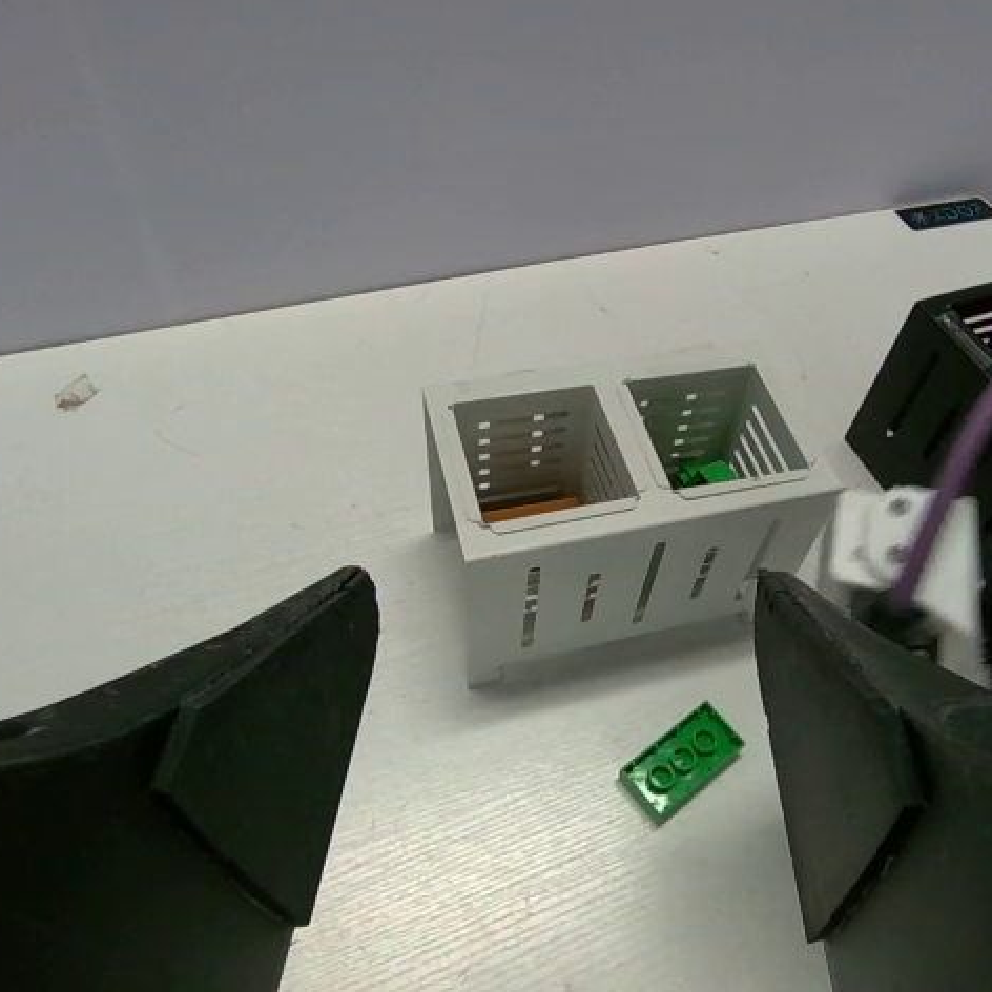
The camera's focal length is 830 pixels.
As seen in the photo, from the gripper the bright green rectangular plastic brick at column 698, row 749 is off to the right.
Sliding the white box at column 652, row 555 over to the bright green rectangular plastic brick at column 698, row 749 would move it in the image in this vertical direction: down.
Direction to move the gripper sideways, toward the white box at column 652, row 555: right.
